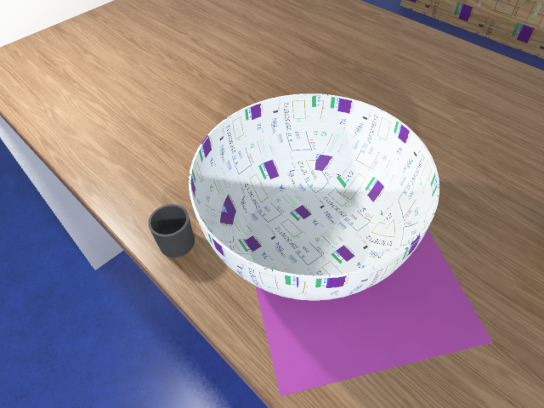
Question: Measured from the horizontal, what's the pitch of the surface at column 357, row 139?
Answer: 72°

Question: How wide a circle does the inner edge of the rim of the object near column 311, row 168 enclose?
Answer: 228 mm

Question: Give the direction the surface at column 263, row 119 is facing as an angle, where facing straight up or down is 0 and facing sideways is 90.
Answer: 84°

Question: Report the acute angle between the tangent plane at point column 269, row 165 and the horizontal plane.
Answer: 54°

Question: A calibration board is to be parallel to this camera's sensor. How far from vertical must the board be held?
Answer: 51°

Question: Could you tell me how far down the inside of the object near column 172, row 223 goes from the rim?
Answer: 36 mm

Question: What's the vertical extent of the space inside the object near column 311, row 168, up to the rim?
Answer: 104 mm

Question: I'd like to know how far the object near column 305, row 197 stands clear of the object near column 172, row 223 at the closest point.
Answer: 24 mm

